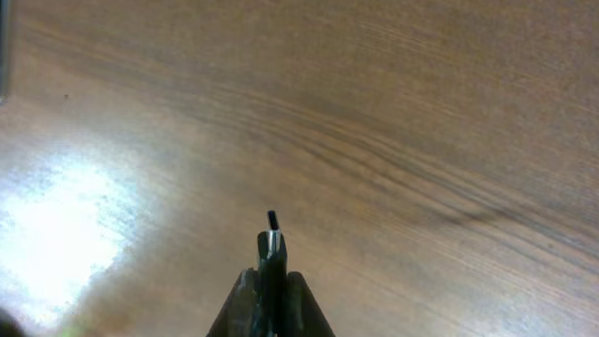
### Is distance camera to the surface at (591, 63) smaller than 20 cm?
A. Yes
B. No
B.

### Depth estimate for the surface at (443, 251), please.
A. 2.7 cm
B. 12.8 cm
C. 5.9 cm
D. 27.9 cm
D.

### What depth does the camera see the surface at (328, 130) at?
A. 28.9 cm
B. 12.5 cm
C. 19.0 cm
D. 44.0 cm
A.

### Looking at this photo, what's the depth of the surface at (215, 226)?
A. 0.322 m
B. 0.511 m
A.

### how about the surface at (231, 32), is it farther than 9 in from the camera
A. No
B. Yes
B.

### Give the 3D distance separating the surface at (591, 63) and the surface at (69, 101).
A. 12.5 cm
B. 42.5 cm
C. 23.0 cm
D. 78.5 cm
B.

